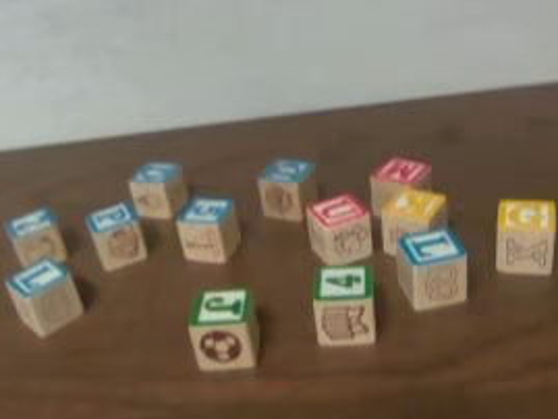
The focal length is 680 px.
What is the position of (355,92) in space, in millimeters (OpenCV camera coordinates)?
(69, -106, 616)

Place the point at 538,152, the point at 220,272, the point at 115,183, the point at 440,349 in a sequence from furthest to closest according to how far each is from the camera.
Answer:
the point at 115,183 > the point at 538,152 > the point at 220,272 > the point at 440,349

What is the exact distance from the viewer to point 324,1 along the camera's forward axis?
0.57m

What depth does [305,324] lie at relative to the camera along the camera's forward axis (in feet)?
1.21

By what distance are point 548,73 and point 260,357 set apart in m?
0.41

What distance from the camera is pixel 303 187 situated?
45.1 cm

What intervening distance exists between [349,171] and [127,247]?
179 millimetres

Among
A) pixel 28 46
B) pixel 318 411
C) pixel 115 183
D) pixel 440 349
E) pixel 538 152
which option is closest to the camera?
pixel 318 411

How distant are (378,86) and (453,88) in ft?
0.22

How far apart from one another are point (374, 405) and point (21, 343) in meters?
0.21

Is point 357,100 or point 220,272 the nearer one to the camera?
point 220,272

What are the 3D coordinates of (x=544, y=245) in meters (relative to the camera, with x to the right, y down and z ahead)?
(0.145, 0.020, 0.371)

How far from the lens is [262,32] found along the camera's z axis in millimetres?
588

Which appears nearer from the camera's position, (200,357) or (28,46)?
(200,357)

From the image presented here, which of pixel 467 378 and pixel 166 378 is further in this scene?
pixel 166 378

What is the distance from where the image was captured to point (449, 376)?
0.32 metres

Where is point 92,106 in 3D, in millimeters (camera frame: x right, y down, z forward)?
(-174, -95, 623)

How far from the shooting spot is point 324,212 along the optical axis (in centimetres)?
40.9

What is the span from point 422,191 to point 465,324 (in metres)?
0.11

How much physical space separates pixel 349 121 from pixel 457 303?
263 mm

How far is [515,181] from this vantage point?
470 mm

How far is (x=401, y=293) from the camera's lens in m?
0.38

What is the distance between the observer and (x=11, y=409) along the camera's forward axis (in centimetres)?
34.3
